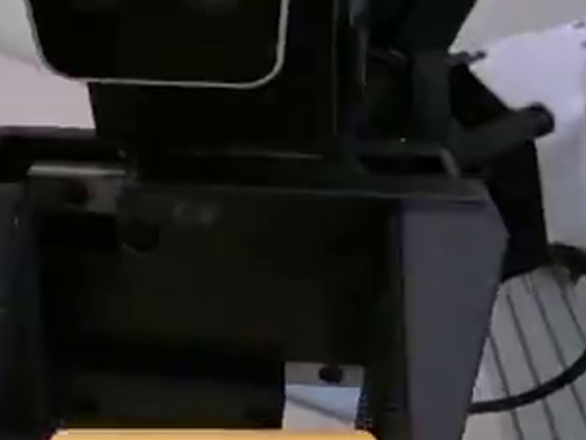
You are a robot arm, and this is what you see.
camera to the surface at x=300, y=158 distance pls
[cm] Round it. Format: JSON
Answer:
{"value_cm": 15}
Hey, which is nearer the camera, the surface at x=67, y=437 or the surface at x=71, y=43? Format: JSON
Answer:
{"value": "surface at x=67, y=437"}
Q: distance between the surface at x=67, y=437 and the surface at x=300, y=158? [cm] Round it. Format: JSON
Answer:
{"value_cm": 9}
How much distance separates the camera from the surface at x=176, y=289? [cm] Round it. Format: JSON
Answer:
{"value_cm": 15}
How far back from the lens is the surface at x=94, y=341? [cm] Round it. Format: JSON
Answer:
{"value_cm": 16}
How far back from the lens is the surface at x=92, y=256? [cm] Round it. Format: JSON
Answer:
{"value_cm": 15}
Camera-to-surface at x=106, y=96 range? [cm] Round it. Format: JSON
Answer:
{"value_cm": 15}
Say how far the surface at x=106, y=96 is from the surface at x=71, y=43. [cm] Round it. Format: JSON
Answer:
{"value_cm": 3}
